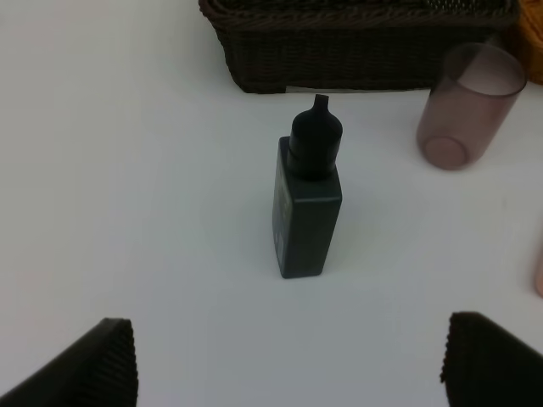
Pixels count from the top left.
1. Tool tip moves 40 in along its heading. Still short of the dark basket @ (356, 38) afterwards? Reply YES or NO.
NO
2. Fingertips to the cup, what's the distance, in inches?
14 in
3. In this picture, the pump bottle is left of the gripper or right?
right
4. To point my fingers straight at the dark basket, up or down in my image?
up
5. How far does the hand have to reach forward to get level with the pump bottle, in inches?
8 in
